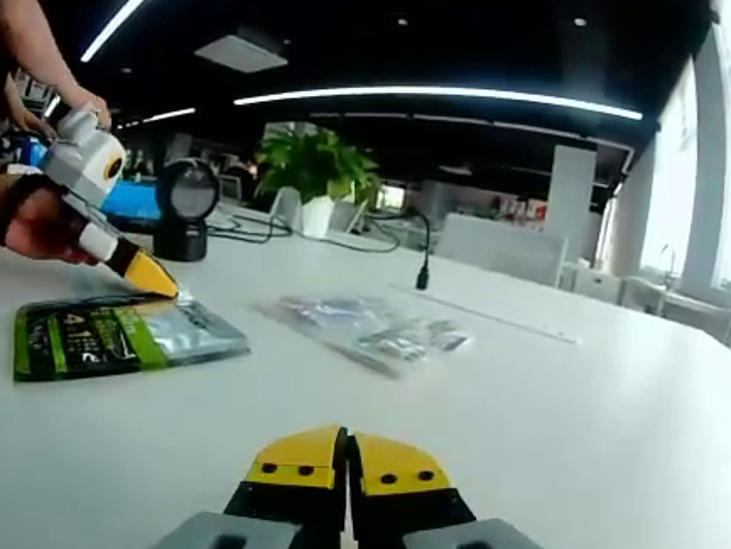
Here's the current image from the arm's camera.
Q: If I'm looking through this camera, how far away is the potted plant at (316,163) in m?
A: 0.91
Q: depth of the spot at (88,163)
(Unit: m)
A: 0.22
Q: Depth estimate for the stand at (188,205), please. (Unit: m)
A: 0.42
Q: From where the camera stands, is the spot at (142,421) or the spot at (574,29) closer?
A: spot at (142,421)
Q: what's the real distance the potted plant at (316,163) to the spot at (584,184)
(Unit: m)
A: 5.11
Q: Pick the nearer of the spot at (100,63) and the spot at (625,284).
A: spot at (625,284)
